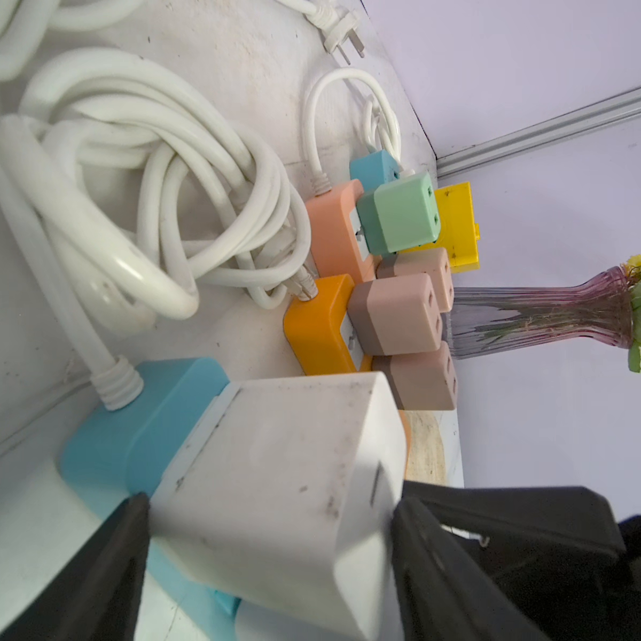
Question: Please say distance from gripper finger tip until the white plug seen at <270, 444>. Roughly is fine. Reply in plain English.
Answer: The distance separating the white plug seen at <270, 444> from the fingertips is 2 cm.

